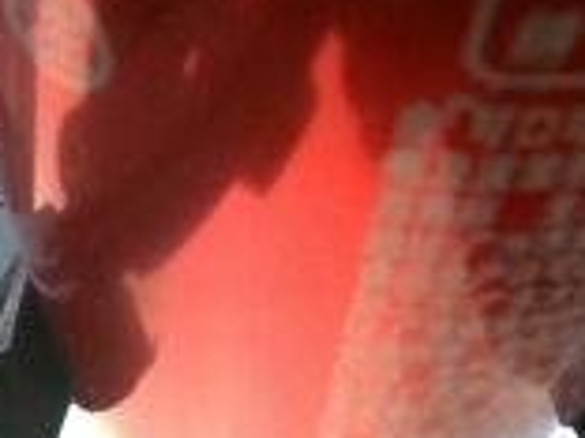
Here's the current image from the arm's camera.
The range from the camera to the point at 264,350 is fifty-eight millimetres.
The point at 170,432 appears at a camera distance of seventy-one millimetres.
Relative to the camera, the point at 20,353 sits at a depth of seventy-four millimetres.
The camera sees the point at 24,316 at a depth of seventy-six millimetres.
